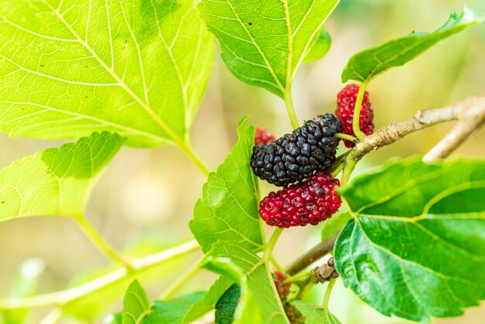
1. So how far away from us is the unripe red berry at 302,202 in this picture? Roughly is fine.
8 inches
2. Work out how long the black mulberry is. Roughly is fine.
1 inch
